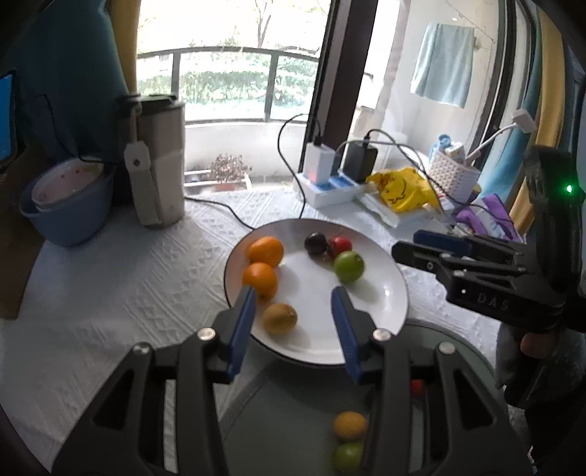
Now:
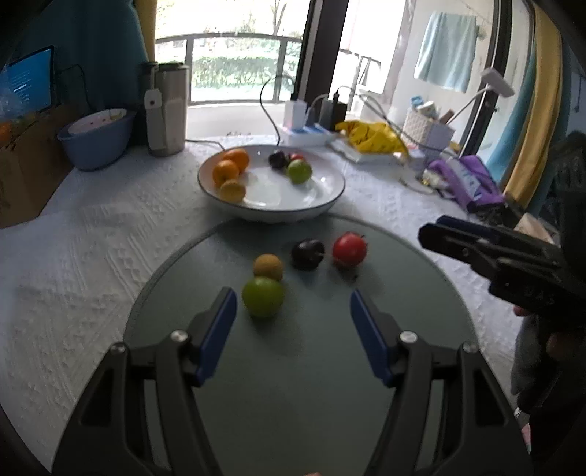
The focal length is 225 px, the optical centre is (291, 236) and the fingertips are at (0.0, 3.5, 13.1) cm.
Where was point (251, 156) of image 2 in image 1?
[283, 243]
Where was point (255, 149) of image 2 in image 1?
[284, 227]
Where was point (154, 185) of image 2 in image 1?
[157, 288]
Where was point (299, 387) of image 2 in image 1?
out of view
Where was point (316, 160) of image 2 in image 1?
[362, 243]
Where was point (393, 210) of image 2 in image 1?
[440, 293]
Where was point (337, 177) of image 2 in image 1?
[395, 277]
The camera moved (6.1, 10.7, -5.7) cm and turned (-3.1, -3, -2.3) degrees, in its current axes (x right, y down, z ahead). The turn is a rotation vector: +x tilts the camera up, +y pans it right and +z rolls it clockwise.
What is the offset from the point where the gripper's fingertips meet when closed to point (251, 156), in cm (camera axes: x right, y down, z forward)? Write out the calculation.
Same point in image 1: (283, 243)
Lens distortion: small
Without the rotation = (283, 243) rotated by (3.1, 3, 2.3) degrees = (295, 231)
Parallax in y = 231 - 156 = 75 px
Pixels from centre = 231 - 236 = -5 px
Depth = (focal length · move down - pixels from centre · move ahead) / parallax = (225 · 10.7 - (-5) · (-5.7)) / 75 = (2407.5 - 28.5) / 75 = 2379 / 75 = 31.7 cm
Right of the camera ≈ -6.0 cm
Down from the camera ≈ -11.9 cm
From the fingertips = (right, down, depth) - fingertips = (-6.0, -11.9, 31.7) - (0.0, 3.5, 13.1) = (-6.0, -15.4, 18.6) cm
Between the fingers? no
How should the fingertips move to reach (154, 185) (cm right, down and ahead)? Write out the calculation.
Same point in image 1: (157, 288)
Lens distortion: too large to triangulate
Depth by eye ≈ 26.1 cm
Right of the camera ≈ -18.7 cm
Down from the camera ≈ -6.9 cm
From the fingertips = (right, down, depth) - fingertips = (-18.7, -6.9, 26.1) - (0.0, 3.5, 13.1) = (-18.7, -10.4, 13.0) cm
Between the fingers? no
